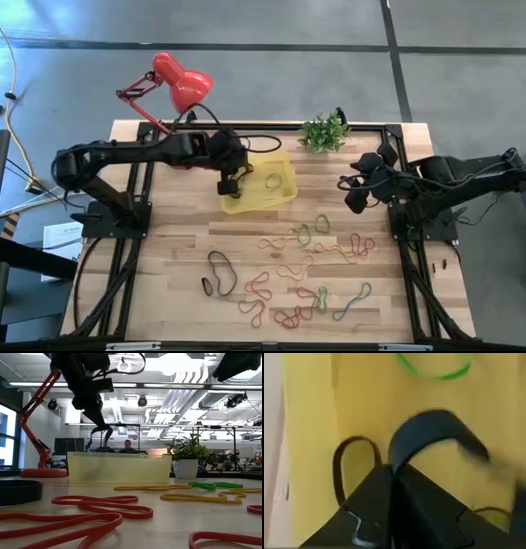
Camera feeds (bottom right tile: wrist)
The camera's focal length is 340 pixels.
How much more remote from the camera is the surface at (317, 403) than the surface at (332, 536)?
=> 19 cm
the depth at the surface at (332, 372)?
=> 28 cm
Is it the case that the surface at (361, 489) is closer to the camera than the surface at (475, 545)? (yes/no)
=> No
how far apart the surface at (317, 403) and the surface at (374, 510)
=> 20 cm
